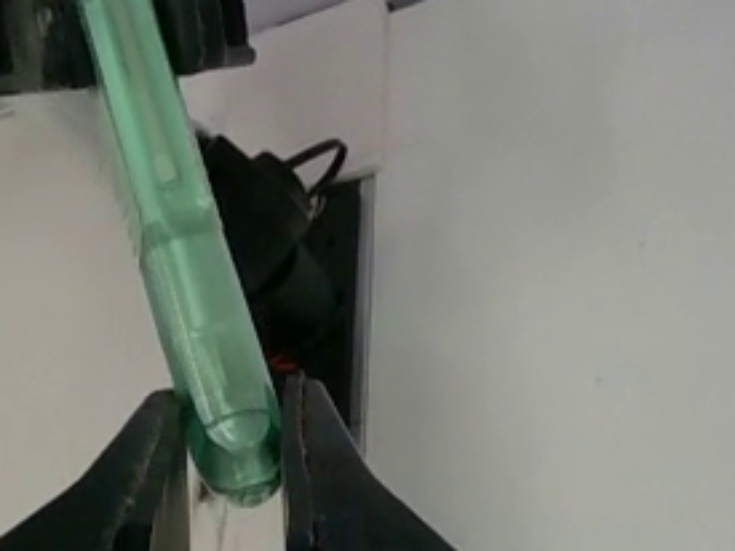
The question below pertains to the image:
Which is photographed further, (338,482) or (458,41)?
(458,41)

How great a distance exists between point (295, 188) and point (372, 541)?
0.48 m

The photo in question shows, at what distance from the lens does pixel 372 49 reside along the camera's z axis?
777 mm

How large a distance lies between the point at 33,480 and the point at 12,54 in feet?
1.77

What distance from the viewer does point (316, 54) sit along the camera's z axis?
80.4cm

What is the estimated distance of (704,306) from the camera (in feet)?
1.80

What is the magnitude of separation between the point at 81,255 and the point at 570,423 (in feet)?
1.40

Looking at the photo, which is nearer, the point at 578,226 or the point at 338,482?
the point at 338,482

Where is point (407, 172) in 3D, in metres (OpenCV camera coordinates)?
(0.025, -0.067, 0.696)

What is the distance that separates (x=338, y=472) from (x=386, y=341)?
0.52 meters

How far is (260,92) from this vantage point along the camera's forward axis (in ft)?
2.66

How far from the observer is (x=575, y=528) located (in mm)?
513

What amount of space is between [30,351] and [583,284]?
0.42 metres

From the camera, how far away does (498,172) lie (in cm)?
66.0

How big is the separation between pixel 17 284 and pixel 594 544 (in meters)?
0.51

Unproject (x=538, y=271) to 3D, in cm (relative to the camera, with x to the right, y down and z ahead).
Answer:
(9.5, -0.2, 60.6)

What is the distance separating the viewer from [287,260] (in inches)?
22.32

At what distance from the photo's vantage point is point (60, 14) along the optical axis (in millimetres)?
154

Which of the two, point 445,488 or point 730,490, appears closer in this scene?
point 730,490

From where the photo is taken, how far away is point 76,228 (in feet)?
2.72

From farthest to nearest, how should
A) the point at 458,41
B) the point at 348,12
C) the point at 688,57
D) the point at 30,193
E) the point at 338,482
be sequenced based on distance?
the point at 30,193, the point at 348,12, the point at 458,41, the point at 688,57, the point at 338,482

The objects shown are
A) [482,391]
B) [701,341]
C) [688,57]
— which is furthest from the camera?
[688,57]

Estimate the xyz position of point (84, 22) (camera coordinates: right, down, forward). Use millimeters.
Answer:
(-42, -38, 155)
